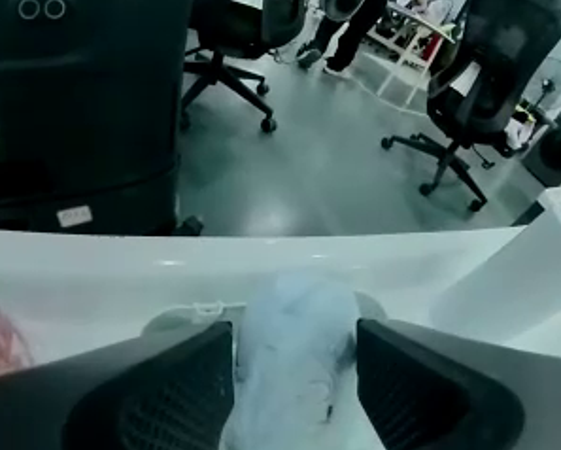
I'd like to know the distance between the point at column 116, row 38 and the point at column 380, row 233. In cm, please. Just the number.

97.8

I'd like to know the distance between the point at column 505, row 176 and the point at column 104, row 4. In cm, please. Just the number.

277.0

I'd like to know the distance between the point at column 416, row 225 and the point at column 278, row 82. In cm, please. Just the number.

116.4

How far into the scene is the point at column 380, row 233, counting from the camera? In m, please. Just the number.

1.016

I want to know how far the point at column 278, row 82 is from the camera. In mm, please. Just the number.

1590

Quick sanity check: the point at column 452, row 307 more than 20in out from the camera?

No

